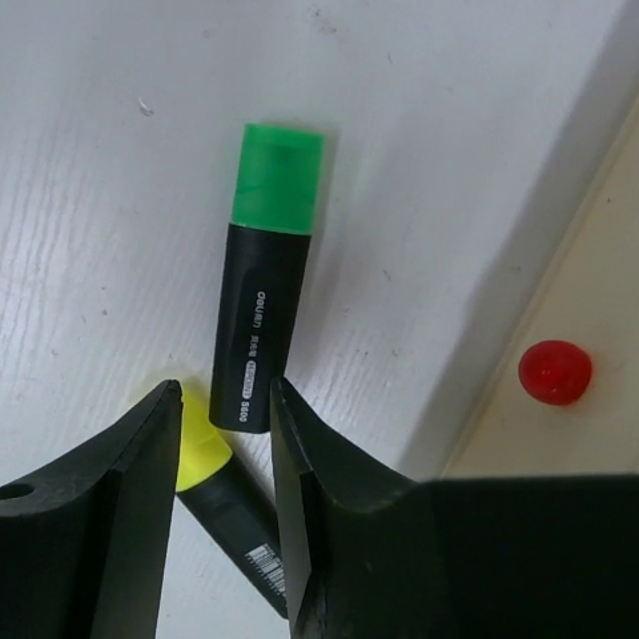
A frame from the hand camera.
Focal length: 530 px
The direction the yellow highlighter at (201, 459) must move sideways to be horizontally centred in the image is right.
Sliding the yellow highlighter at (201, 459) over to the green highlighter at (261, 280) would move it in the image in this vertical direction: up.
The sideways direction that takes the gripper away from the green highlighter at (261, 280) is left.
